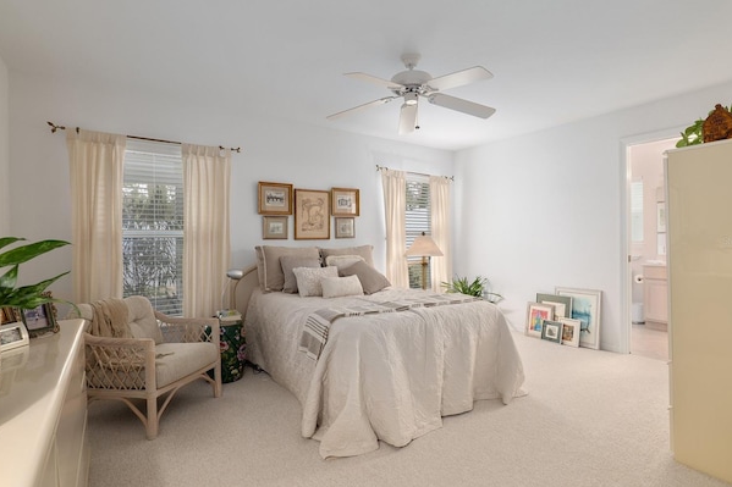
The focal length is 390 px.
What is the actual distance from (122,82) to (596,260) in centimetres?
509

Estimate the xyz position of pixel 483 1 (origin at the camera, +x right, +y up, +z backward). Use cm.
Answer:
(68, 139, -222)

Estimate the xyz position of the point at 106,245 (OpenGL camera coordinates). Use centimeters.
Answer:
(-226, -2, -346)

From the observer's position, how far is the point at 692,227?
6.92 ft

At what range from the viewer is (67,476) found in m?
1.26

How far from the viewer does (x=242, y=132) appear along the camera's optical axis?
4.21 meters

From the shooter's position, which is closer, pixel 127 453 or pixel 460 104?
pixel 127 453

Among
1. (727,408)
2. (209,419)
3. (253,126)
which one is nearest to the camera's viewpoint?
(727,408)

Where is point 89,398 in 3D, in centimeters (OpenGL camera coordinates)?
(-180, -101, -260)

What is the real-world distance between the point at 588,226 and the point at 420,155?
7.98ft

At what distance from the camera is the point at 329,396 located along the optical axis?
97.4 inches

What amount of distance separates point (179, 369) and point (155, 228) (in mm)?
1608

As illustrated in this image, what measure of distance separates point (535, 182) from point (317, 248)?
2.95m

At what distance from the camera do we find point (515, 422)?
264 centimetres

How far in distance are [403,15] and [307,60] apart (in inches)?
35.5

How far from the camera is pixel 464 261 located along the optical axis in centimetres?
602

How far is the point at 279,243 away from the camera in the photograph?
446 centimetres

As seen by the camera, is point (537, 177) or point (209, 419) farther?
point (537, 177)

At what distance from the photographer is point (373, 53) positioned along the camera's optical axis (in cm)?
280

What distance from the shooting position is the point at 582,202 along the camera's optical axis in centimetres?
454

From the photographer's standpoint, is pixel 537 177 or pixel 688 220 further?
pixel 537 177

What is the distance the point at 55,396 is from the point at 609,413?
3190 millimetres

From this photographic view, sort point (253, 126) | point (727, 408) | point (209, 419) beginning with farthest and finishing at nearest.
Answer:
point (253, 126), point (209, 419), point (727, 408)
